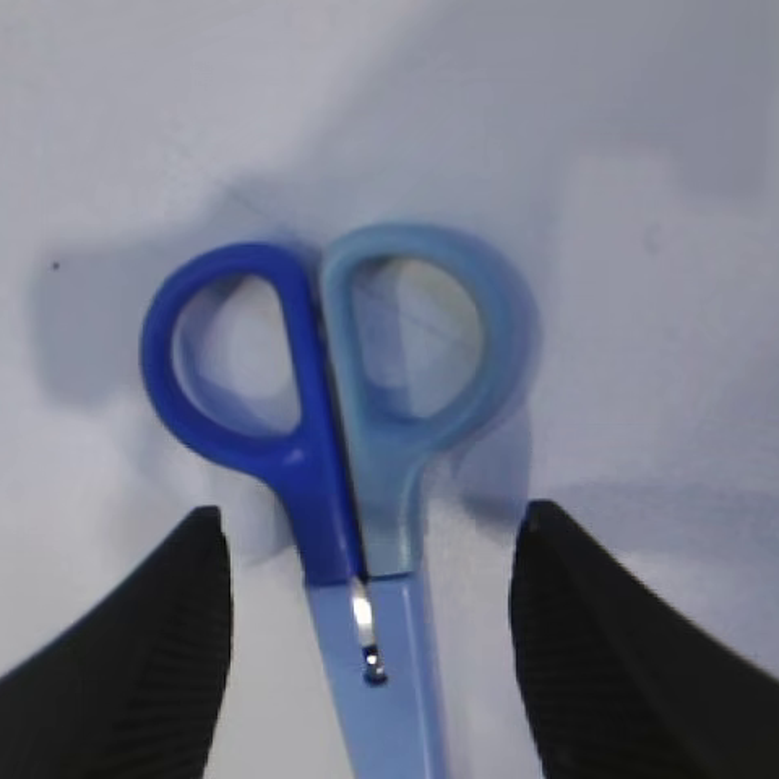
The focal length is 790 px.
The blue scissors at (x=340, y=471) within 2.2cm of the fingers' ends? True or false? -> True.
